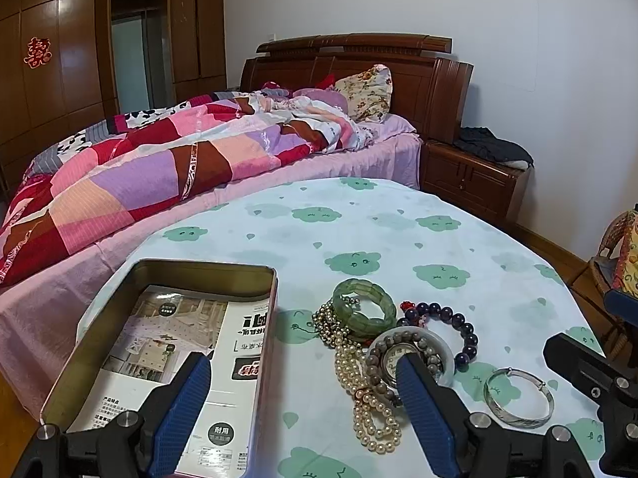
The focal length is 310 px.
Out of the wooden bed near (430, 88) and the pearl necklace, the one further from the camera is the wooden bed.
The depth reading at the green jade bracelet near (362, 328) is 26.0 centimeters.
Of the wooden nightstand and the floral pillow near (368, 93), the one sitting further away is the floral pillow.
